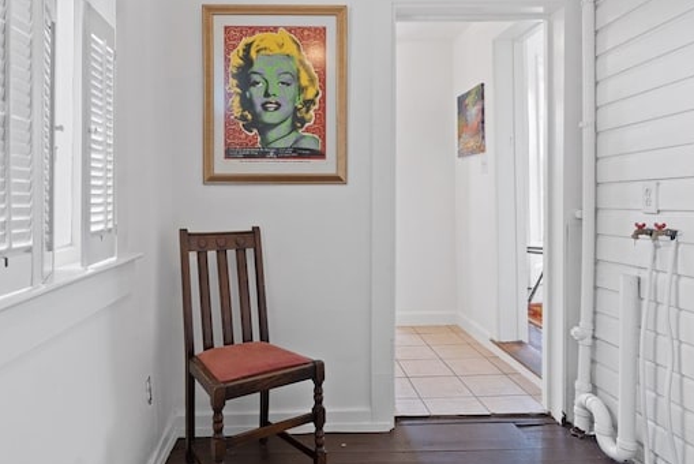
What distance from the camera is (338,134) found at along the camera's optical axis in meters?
2.46

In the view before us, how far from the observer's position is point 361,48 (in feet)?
8.08

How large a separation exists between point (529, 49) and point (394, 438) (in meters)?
3.51

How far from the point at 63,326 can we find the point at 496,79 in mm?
3407

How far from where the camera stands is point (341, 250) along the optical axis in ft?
8.20

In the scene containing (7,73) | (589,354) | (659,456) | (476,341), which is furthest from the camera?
(476,341)

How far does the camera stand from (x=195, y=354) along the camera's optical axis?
7.64 ft

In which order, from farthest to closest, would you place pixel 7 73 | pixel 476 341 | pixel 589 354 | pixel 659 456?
pixel 476 341, pixel 589 354, pixel 659 456, pixel 7 73

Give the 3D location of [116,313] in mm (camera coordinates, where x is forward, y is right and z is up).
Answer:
(1687, -793, -279)

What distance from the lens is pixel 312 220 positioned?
248 centimetres

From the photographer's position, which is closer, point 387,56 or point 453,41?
point 387,56

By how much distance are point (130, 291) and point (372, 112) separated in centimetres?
139

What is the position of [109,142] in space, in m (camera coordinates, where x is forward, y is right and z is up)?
(1.61, -0.79, 0.30)

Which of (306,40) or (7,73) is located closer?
(7,73)

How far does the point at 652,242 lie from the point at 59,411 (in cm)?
210

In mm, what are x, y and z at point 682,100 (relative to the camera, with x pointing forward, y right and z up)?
(1937, 1240, 490)

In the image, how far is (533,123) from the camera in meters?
4.49

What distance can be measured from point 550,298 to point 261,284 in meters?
1.48

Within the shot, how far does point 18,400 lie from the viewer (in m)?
1.04

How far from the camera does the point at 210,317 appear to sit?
2215mm

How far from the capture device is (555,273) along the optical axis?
263 centimetres

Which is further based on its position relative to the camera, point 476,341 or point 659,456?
point 476,341

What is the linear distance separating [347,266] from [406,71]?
264 cm
